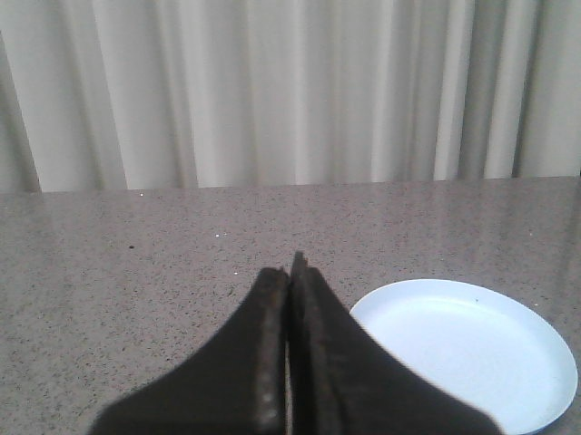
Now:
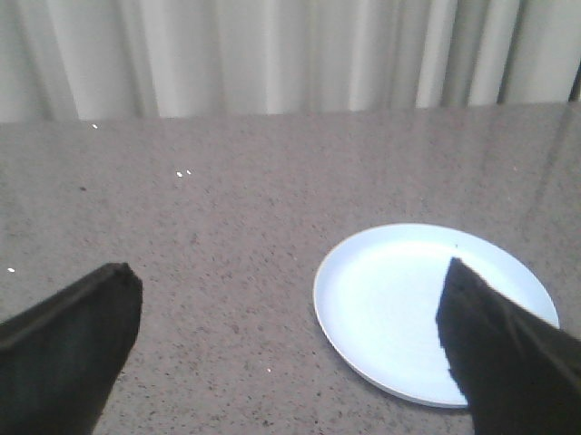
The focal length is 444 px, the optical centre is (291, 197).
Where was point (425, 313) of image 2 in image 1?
[449, 361]
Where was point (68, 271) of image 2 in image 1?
[118, 317]
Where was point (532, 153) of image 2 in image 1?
[547, 221]
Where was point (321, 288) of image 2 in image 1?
hidden
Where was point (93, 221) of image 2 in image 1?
[141, 275]
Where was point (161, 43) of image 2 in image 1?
[205, 122]
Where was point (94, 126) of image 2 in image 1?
[141, 194]
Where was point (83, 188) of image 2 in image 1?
[132, 247]
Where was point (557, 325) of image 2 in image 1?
[576, 373]
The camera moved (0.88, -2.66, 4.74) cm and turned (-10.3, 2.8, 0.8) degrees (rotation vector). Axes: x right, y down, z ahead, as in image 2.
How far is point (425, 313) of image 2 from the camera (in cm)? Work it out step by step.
Same point in image 1: (449, 361)
Lens distortion: small
Without the rotation = (449, 361) rotated by (10.3, -2.8, -0.8) degrees = (420, 271)
Disparity in y = 271 - 313 = -42 px
Pixels from centre = 271 - 197 = 74 px
Depth = (focal length * move down - pixels from centre * move ahead) / disparity = (444 * (-2.66) - 74 * 4.74) / (-42) = (-1181.04 - 350.76) / (-42) = -1531.8 / (-42) = 36.5 cm
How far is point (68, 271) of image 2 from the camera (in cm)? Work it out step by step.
Same point in image 1: (118, 317)
Lens distortion: small
Without the rotation = (118, 317) rotated by (10.3, -2.8, -0.8) degrees = (100, 238)
Disparity in y = 238 - 271 = -33 px
Pixels from centre = 238 - 197 = 41 px
Depth = (focal length * move down - pixels from centre * move ahead) / disparity = (444 * (-2.66) - 41 * 4.74) / (-33) = (-1181.04 - 194.34) / (-33) = -1375.38 / (-33) = 41.7 cm
